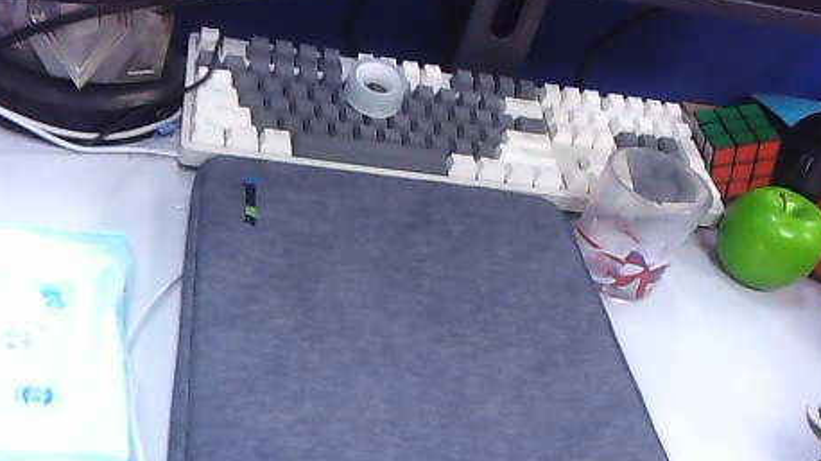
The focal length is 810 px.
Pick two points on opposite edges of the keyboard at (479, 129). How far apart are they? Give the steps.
Real span ≈ 43.1 cm
Edge pixels: (187, 95), (701, 156)
Apparent span = √((701 - 187)² + (156 - 95)²) = 518 px
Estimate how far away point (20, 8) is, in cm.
54.6
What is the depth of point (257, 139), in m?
0.584
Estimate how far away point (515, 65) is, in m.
0.716
